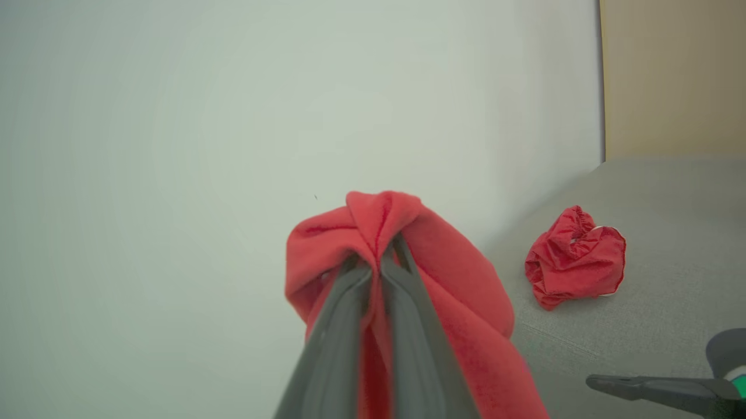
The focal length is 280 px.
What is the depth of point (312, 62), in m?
0.521
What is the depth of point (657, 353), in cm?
36.3
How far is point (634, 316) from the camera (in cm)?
41.2
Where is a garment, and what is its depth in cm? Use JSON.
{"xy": [576, 261], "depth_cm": 45.1}
